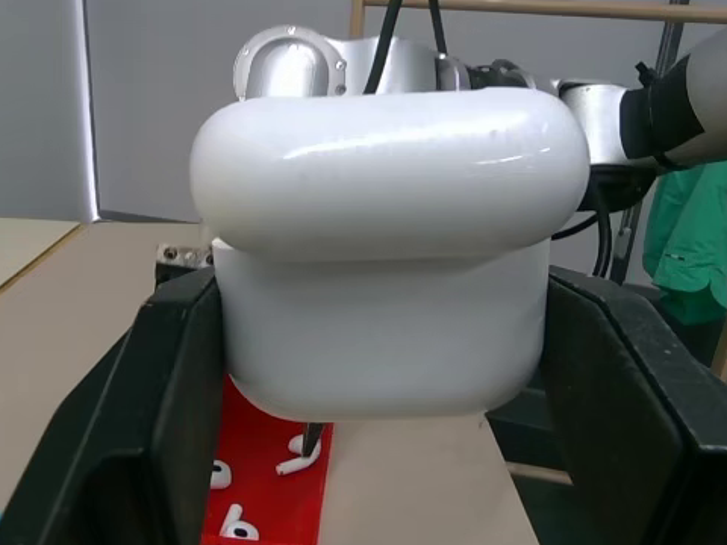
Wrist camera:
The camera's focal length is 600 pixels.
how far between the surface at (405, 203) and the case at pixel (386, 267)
The surface at (405, 203) and the case at pixel (386, 267) are 1.3 centimeters apart.

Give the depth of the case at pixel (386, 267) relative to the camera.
Looking through the camera, the case at pixel (386, 267) is about 8.4 centimeters away.

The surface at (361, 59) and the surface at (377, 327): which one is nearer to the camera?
Comparing the surface at (361, 59) and the surface at (377, 327), the smaller distance from the camera belongs to the surface at (377, 327).

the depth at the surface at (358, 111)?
In camera coordinates, the surface at (358, 111) has a depth of 7.5 centimeters.

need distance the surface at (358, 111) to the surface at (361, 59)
distance from the surface at (358, 111) to the surface at (361, 59) is roughly 20.3 centimeters

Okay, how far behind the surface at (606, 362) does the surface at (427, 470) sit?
The distance from the camera to the surface at (427, 470) minus the distance to the surface at (606, 362) comes out to 22.9 centimeters.

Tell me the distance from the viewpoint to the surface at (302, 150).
The surface at (302, 150) has a depth from the camera of 7.2 centimeters.

